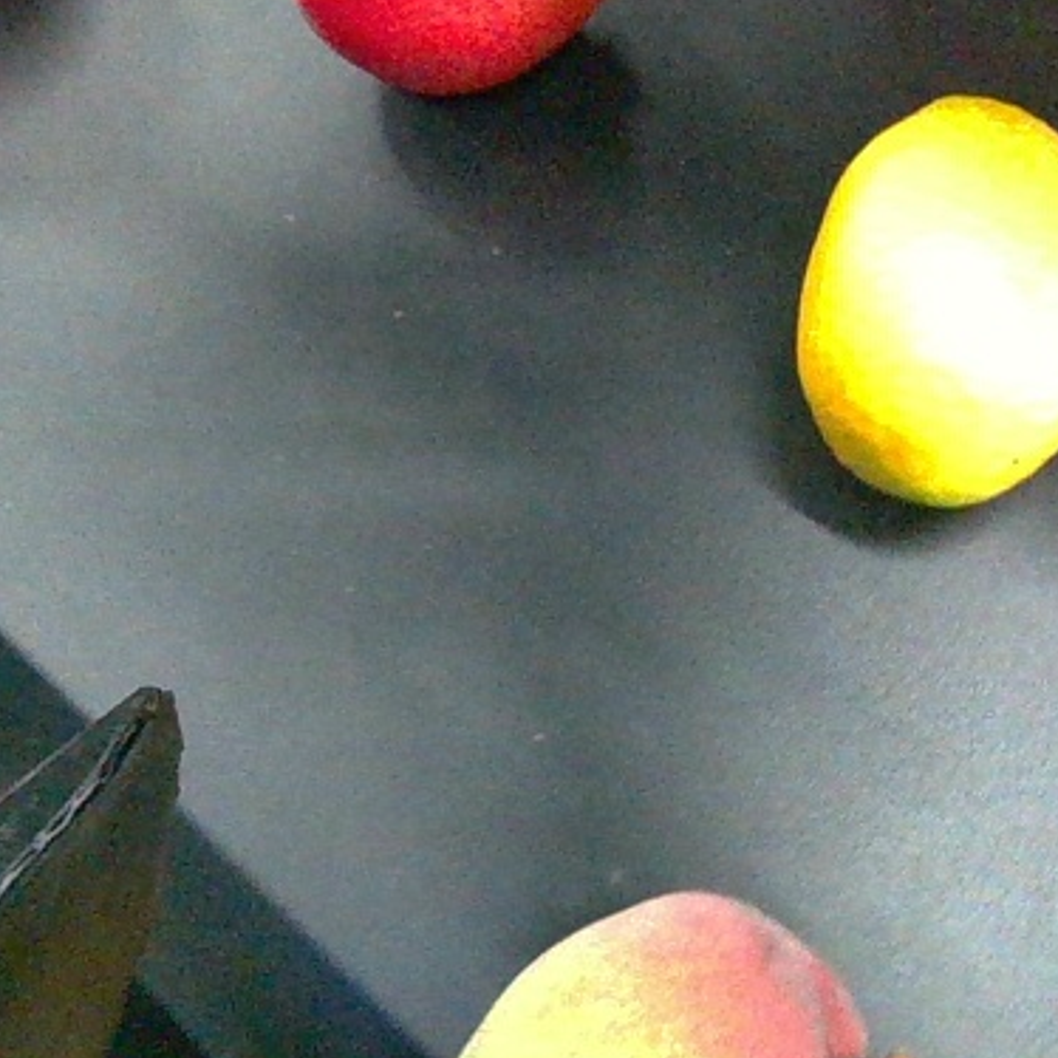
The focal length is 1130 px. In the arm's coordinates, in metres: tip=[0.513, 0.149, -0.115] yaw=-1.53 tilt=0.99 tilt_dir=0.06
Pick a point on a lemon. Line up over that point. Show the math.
Lemon: at (963, 267)
Spot straight below the gripper: (595, 897)
Offset right in the image ≈ 0.062 m
Offset up in the image ≈ 0.095 m
Image right, in the arm's axes = (cos(yaw), sin(yaw)) = (cos(-1.53), sin(-1.53)) = (0.041, -0.999)
Image up, in the arm's axes = (-sin(yaw), cos(yaw)) = (0.999, 0.041)
Move = offset right · image right + offset up · image up = 0.062 · (0.041, -0.999) + 0.095 · (0.999, 0.041) = (0.097, -0.058) m
Goal = tip + move = (0.513, 0.149) + (0.097, -0.058) = (0.610, 0.091) m
Distance to move = √(0.097² + (-0.058)²) = 0.113 m
Lined up to begin with (within 0.02 m)? 0.113 ≥ 0.02, so no
